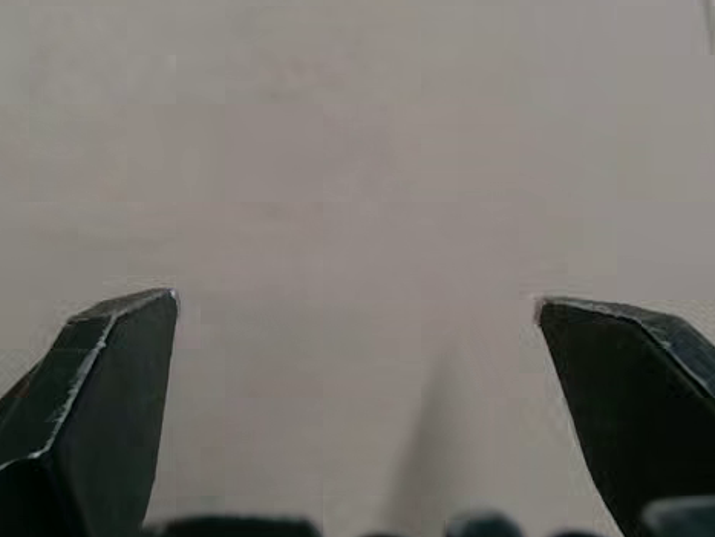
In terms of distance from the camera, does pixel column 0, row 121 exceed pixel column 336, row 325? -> nope
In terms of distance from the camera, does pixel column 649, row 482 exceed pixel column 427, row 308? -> nope
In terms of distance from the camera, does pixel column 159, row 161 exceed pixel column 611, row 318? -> yep
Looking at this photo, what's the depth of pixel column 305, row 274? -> Somewhere near 0.12 metres.
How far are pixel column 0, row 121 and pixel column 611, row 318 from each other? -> It's about 0.10 metres.
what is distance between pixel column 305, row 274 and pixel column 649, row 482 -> Around 0.07 metres, point to point.
